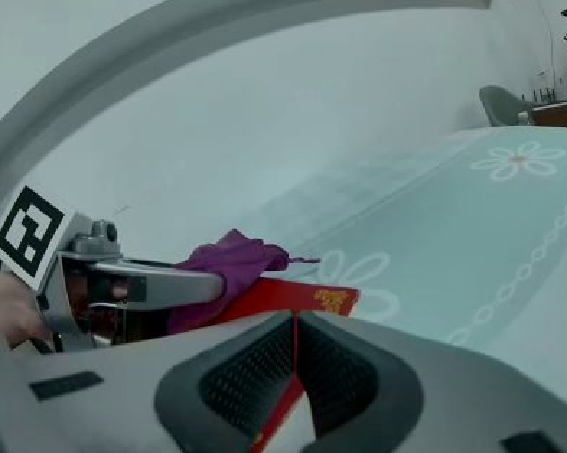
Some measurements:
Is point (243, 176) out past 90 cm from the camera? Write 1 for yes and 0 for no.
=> 0
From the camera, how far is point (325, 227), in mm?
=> 381
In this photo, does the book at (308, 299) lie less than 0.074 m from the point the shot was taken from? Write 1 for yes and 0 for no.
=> 0
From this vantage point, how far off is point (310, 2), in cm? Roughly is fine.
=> 60
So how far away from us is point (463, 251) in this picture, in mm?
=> 177
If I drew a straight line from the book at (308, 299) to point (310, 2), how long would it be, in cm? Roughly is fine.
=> 105
